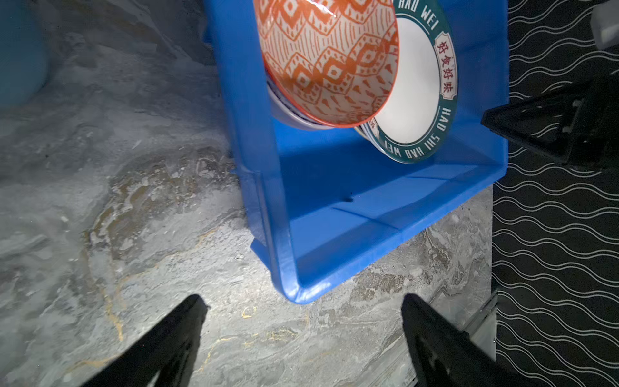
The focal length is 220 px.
### remaining end effector advance to the shallow blue plastic bin @ 334,207 (inches)? Tell me briefly.
5.9 inches in the pointing direction.

### What lateral correction lines the TCP up with the shallow blue plastic bin @ 334,207 (inches)? Tell me briefly.
Estimate: 1.5 inches to the right.

